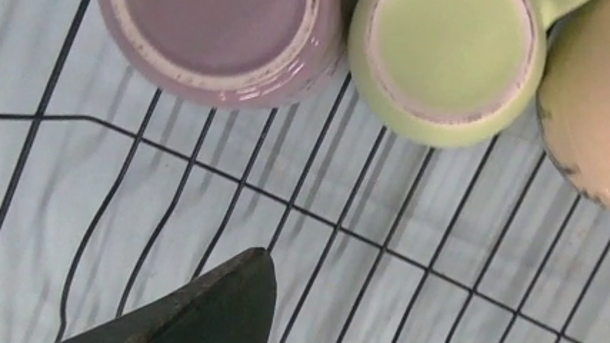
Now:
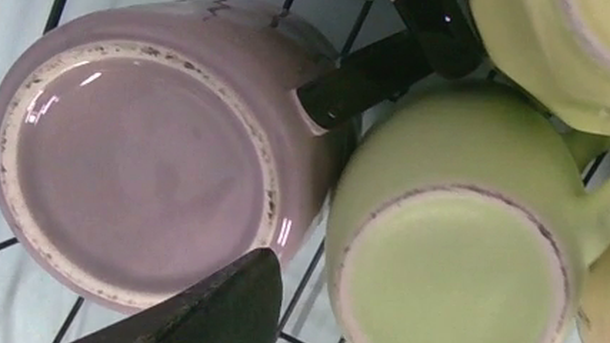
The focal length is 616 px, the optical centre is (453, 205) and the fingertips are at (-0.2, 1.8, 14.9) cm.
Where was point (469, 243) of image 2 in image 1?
out of view
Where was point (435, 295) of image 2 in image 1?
[439, 40]
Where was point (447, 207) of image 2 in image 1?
out of view
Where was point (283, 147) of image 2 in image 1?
out of view
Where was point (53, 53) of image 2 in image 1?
out of view
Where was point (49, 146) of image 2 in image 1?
out of view
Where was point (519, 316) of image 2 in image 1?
[500, 54]
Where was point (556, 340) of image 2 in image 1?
[528, 72]
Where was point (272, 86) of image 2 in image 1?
out of view
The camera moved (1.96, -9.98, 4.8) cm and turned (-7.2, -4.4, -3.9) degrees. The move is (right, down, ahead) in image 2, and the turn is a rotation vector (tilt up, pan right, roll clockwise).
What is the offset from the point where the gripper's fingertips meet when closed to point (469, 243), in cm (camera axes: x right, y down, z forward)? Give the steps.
Same point in image 1: out of view, so can't triangulate
Depth ≈ 14.1 cm
Right of the camera = (x - centre x) · depth / focal length = (469 - 453) · 14.1 / 616 = 0.4 cm
Down from the camera = (y - centre y) · depth / focal length = (243 - 205) · 14.1 / 616 = 0.9 cm
Offset = (right, down, depth) - fingertips = (0.4, 0.9, 14.1) - (-0.2, 1.8, 14.9) = (0.6, -0.9, -0.8) cm
If I closed now, would that point be between the fingertips? maybe
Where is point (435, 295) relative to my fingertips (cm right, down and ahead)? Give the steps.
Same point in image 1: (439, 40)
Lens distortion: small
Corrected for the turn = (439, 40) rotated by (7.2, 4.4, 3.9) degrees = (501, -46)
Disparity in y = -46 - 295 = -341 px
Pixels from centre = -46 - 205 = -251 px
Depth = (focal length · move down - pixels from centre · move ahead) / disparity = (616 · (-9.98) - (-251) · 4.8) / (-341) = (-6147.68 - (-1204.8)) / (-341) = -4942.88 / (-341) = 14.5 cm
Right of the camera = (x - centre x) · depth / focal length = (435 - 453) · 14.5 / 616 = -0.4 cm
Down from the camera = (y - centre y) · depth / focal length = (295 - 205) · 14.5 / 616 = 2.1 cm
Offset = (right, down, depth) - fingertips = (-0.4, 2.1, 14.5) - (-0.2, 1.8, 14.9) = (-0.2, 0.3, -0.4) cm
If I closed now, would that point be between the fingertips? yes
